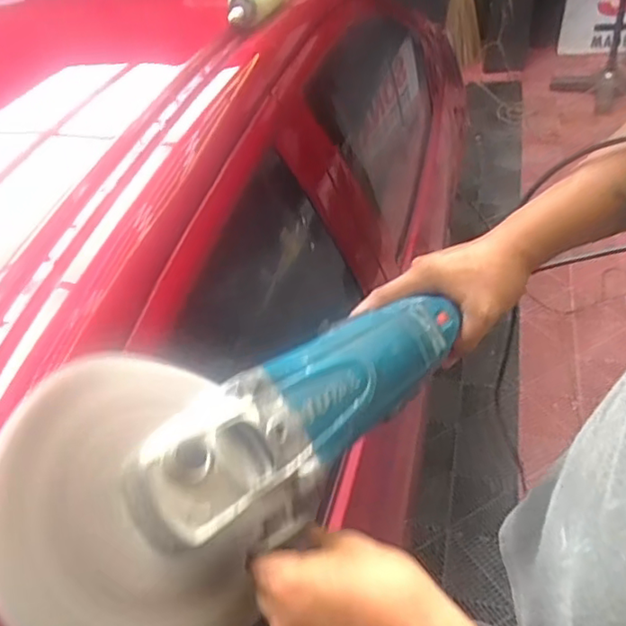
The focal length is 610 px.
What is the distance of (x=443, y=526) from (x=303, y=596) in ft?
5.46

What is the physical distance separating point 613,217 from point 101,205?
1.514 feet

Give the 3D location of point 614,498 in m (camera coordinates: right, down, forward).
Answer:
(0.168, 0.105, 0.355)

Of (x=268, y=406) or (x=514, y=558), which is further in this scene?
(x=514, y=558)

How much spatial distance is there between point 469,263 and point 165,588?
1.171 feet

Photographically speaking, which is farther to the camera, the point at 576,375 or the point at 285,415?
the point at 576,375

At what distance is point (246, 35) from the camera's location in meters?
0.94

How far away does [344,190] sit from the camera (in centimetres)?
194.2

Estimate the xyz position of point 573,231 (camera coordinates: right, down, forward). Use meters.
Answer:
(0.217, -0.068, 0.536)

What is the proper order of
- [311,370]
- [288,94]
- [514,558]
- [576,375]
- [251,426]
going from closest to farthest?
[251,426]
[311,370]
[514,558]
[288,94]
[576,375]

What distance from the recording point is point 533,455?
6.925 ft

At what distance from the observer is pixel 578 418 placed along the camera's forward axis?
223.7cm

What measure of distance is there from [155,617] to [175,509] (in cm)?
9.9

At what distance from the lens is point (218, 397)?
0.40 meters

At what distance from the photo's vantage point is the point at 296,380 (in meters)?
0.41

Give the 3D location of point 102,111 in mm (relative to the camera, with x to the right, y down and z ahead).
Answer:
(-418, -398, 1198)

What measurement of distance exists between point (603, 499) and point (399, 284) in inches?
9.62

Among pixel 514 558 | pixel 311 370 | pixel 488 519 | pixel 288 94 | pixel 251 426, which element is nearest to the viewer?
pixel 251 426

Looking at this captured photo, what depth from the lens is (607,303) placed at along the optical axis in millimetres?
2575

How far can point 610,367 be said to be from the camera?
2.35 m

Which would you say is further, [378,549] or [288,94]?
[288,94]

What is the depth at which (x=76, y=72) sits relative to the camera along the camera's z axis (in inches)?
48.95

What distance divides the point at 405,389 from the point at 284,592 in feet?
0.61
